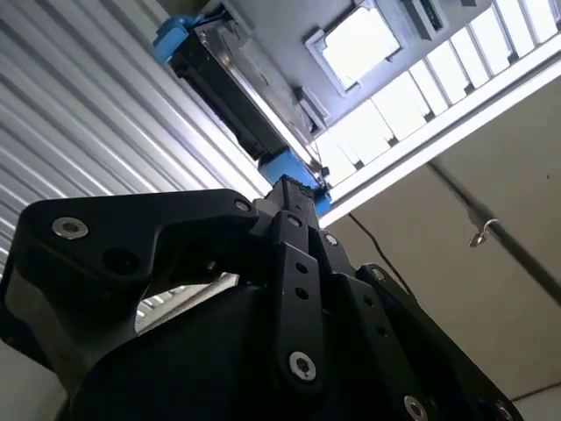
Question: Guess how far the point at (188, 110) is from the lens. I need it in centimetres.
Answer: It's about 31.9 cm away.

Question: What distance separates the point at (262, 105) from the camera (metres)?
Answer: The camera is 0.169 m from the point at (262, 105).

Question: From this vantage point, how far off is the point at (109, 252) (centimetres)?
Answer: Somewhere near 7.4 cm.

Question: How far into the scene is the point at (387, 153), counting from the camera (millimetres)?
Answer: The camera is 344 mm from the point at (387, 153).

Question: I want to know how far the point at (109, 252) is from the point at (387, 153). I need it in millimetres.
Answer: I get 312 mm.

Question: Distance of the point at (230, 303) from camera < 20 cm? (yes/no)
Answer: Yes.

